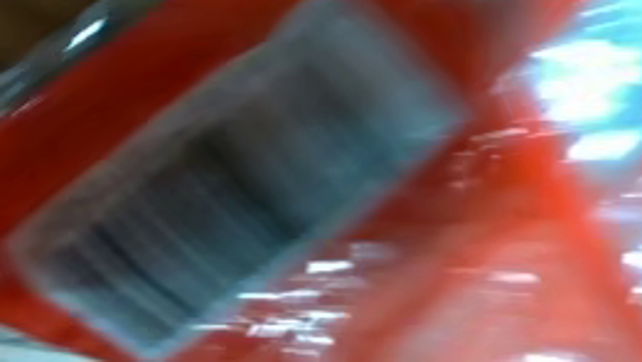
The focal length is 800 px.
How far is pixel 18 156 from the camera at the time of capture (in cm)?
8.1

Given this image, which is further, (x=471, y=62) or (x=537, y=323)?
(x=537, y=323)

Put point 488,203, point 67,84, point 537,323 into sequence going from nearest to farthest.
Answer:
point 67,84, point 488,203, point 537,323

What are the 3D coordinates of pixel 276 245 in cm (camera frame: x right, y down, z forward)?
(-0.5, 0.7, 9.2)

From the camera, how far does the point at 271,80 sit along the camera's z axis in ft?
0.272

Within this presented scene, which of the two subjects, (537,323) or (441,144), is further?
(537,323)

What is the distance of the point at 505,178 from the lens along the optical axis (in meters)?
0.099

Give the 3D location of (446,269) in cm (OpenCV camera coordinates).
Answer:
(1.7, 1.2, 10.5)

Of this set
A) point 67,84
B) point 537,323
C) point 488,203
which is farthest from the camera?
point 537,323

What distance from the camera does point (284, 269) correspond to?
0.308 ft

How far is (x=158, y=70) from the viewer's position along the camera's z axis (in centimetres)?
8.1

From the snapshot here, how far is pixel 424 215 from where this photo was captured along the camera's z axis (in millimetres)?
97

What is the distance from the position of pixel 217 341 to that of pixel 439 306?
0.031 meters

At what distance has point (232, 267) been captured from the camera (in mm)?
91

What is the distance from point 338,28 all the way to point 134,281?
0.035 m

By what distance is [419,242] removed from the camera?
0.327 feet

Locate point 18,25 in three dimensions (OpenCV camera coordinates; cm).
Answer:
(-3.5, -1.8, 9.4)

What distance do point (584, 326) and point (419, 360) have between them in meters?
0.032

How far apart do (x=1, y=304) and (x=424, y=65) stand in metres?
0.051

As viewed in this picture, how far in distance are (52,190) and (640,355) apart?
0.354ft

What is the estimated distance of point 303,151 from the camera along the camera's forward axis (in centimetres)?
8.7

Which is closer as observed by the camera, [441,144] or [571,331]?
[441,144]
